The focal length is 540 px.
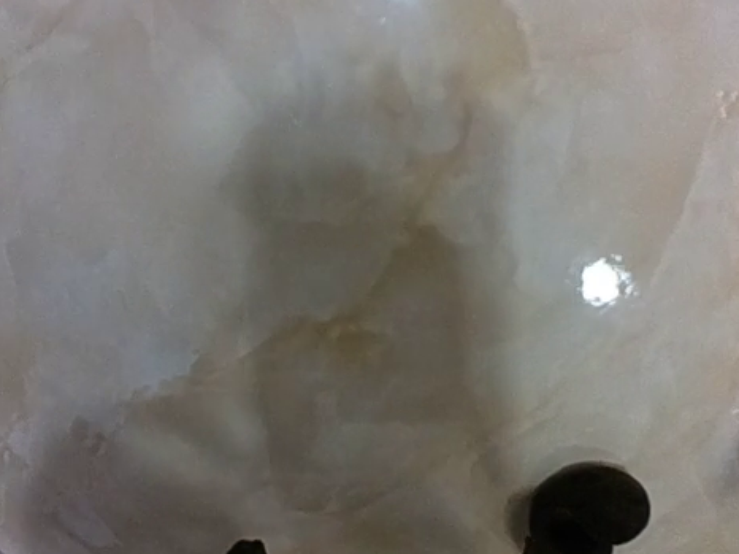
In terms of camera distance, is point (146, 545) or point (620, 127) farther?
point (146, 545)

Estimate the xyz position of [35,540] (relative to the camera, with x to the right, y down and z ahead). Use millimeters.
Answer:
(-93, 71, 117)

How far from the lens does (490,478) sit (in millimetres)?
101

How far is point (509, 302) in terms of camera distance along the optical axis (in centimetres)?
8.8

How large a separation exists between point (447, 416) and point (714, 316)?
55mm

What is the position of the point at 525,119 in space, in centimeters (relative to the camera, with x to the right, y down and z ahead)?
(2.4, -2.4, 7.8)

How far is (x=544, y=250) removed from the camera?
85 millimetres

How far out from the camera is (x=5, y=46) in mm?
76

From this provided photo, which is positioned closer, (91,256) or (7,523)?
(91,256)

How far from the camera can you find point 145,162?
0.271 feet

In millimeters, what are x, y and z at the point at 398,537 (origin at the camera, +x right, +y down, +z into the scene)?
(6, 56, 108)

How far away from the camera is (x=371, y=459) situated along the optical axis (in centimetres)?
10.1

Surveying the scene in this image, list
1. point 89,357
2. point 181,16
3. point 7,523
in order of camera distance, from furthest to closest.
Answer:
point 7,523 > point 89,357 > point 181,16

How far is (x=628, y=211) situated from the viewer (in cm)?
8.2

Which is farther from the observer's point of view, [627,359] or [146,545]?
[146,545]

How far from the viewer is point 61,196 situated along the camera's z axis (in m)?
0.085

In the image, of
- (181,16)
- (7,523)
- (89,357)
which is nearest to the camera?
(181,16)

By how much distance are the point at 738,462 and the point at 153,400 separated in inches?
5.06

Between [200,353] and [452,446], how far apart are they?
0.165ft

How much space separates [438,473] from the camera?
10.1 cm

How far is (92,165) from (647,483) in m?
0.127

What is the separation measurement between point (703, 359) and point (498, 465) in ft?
0.151

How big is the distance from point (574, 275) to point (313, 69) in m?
0.054
